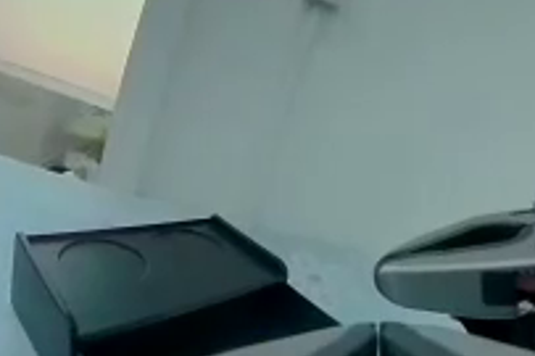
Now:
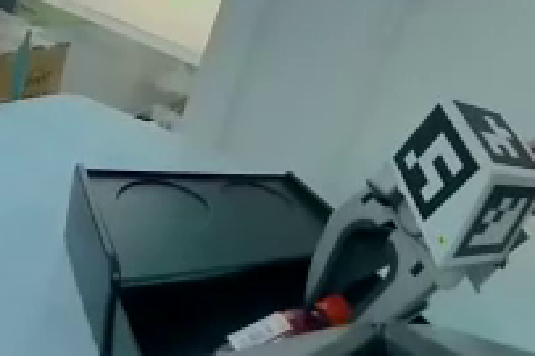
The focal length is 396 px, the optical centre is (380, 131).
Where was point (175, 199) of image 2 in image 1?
[113, 254]
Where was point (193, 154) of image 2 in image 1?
[120, 206]
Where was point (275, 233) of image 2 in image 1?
[212, 274]
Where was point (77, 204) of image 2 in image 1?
[22, 269]
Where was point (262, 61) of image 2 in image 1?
[176, 104]
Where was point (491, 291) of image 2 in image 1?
hidden
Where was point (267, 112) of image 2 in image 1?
[186, 153]
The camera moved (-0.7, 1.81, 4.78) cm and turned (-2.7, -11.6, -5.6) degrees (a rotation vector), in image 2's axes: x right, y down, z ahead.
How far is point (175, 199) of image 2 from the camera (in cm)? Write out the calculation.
In image 1: (113, 254)
Lens distortion: too large to triangulate
Depth by eye: about 34.4 cm
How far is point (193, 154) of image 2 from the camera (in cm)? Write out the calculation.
In image 1: (120, 206)
Lens distortion: too large to triangulate
Depth by eye: about 61.5 cm
